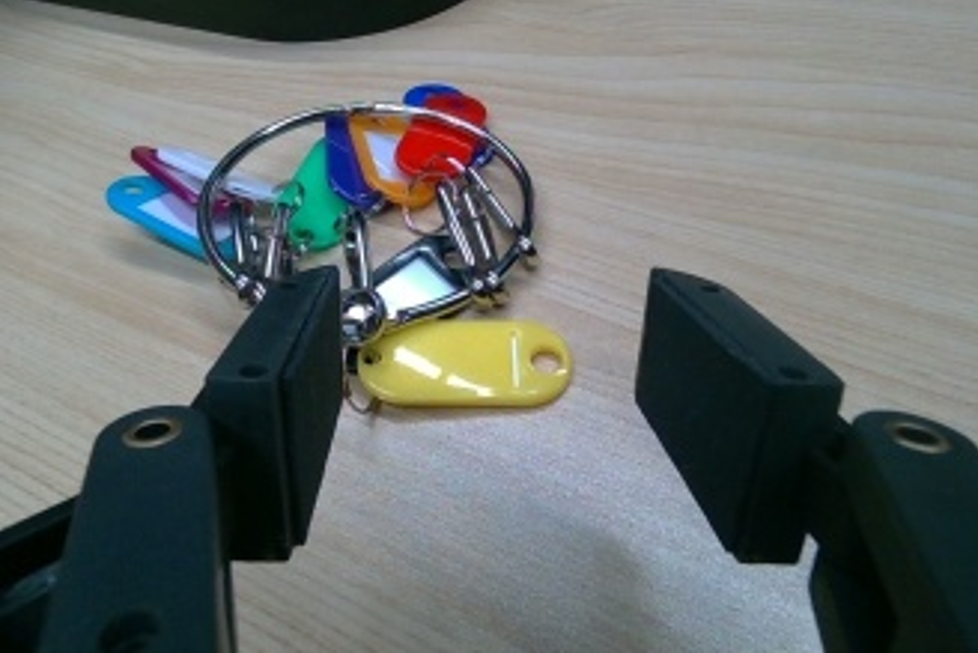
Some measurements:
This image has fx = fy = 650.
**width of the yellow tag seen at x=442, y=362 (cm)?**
2.0 centimetres

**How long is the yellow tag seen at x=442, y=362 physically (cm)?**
4.8 centimetres

